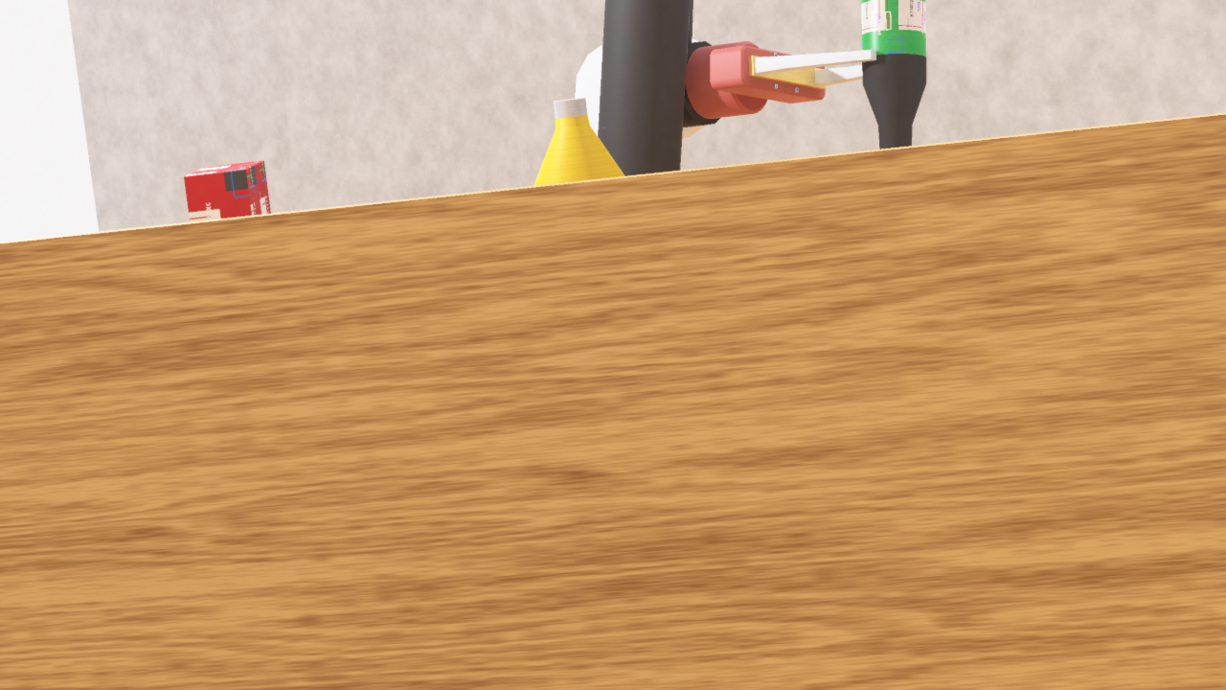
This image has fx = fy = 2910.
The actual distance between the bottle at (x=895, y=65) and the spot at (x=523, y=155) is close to 4.1 metres.
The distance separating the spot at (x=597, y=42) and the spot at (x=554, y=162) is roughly 3.9 metres.
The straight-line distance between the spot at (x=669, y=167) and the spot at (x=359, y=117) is 4.4 metres.
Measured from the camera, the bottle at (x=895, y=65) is 2.7 metres away.
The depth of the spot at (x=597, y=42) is 6.6 metres.
